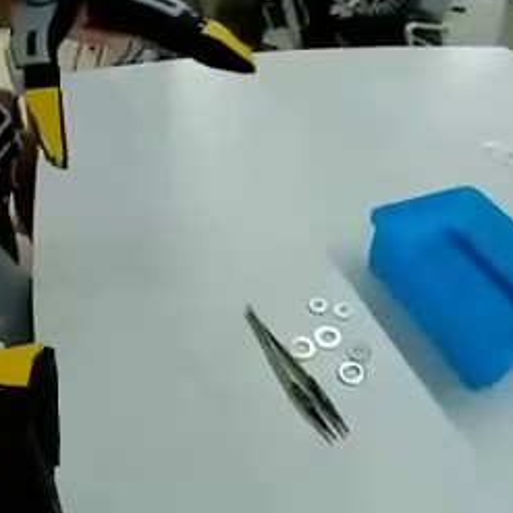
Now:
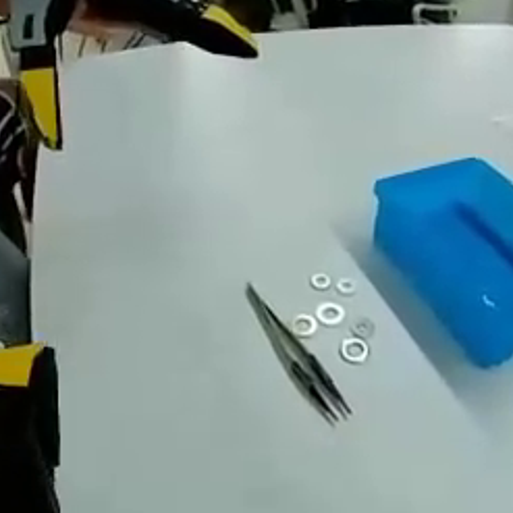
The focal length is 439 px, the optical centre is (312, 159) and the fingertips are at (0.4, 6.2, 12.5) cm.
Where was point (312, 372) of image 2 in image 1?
[311, 393]
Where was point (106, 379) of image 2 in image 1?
[109, 396]
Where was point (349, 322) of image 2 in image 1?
[346, 346]
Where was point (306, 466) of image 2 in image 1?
[305, 482]
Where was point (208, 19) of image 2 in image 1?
[208, 35]
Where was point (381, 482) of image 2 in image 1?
[377, 498]
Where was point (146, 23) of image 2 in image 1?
[146, 37]
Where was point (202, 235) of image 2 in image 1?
[201, 258]
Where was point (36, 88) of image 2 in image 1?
[41, 107]
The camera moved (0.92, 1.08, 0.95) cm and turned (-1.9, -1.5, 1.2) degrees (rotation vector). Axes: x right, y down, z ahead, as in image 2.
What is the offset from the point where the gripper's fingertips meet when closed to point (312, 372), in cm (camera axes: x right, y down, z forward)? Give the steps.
In image 1: (311, 393)
Lens distortion: too large to triangulate
Estimated depth ≈ 25.1 cm
Right of the camera ≈ 0.0 cm
Down from the camera ≈ 13.3 cm
Offset = (right, down, depth) - fingertips = (0.0, 13.3, 25.1) - (0.4, 6.2, 12.5) = (-0.4, 7.1, 12.6) cm
Between the fingers? no
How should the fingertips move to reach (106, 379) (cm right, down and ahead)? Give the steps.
In image 1: (109, 396)
Lens distortion: noticeable, but triangulation still works here
Corrected for the turn = (109, 396) rotated by (1.9, 1.5, -1.2) degrees = (131, 379)
Parallax in x = 131 - 106 = 25 px
Pixels from centre = 131 - 312 = -181 px
Depth = (focal length * move right - pixels from centre * move ahead) / parallax = (439 * 0.92 - (-181) * 0.95) / 25 = (403.88 - (-171.95)) / 25 = 575.83 / 25 = 23.0 cm
Right of the camera ≈ -13.0 cm
Down from the camera ≈ 13.9 cm
Offset = (right, down, depth) - fingertips = (-13.0, 13.9, 23.0) - (0.4, 6.2, 12.5) = (-13.4, 7.7, 10.5) cm
Between the fingers? no
